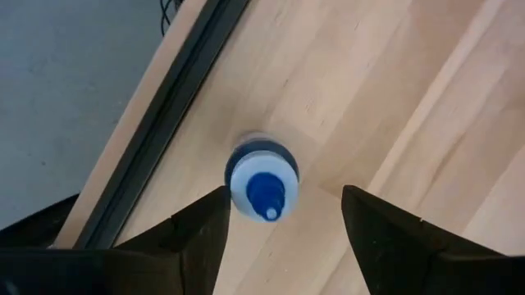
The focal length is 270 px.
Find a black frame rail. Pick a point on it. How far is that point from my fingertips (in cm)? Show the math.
Where the fingertips would meet: at (289, 196), depth: about 11.0 cm
Black frame rail: at (156, 123), depth: about 16.9 cm
Ahead = object depth - fingertip depth = 16.9 - 11.0 = 5.9 cm
Right of the fingertips: about -8.0 cm
Down from the fingertips: about -3.6 cm
Straight-line distance = sqrt(ahead^2 + right^2 + down^2) = sqrt(5.9^2 + (-8.0)^2 + (-3.6)^2) = 10.6 cm
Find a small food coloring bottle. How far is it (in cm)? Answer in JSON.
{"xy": [262, 178], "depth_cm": 9.5}
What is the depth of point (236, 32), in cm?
17.9
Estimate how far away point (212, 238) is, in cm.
7.7
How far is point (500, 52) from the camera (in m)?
0.197
